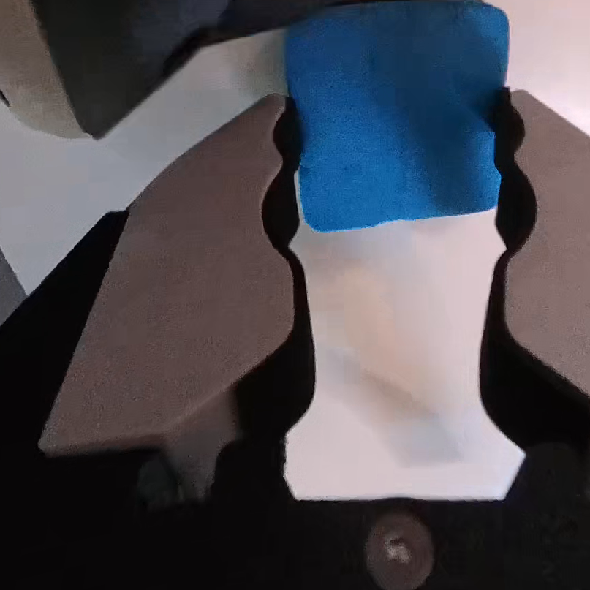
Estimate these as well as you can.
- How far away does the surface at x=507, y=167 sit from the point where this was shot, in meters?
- About 0.096 meters.
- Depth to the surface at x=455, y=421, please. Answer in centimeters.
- Maybe 21.3 centimeters.
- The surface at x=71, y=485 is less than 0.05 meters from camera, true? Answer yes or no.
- No
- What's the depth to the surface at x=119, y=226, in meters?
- It's about 0.096 meters away.
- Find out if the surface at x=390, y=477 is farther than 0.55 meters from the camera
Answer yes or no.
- No
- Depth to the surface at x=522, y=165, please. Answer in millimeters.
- 95 millimeters, roughly.
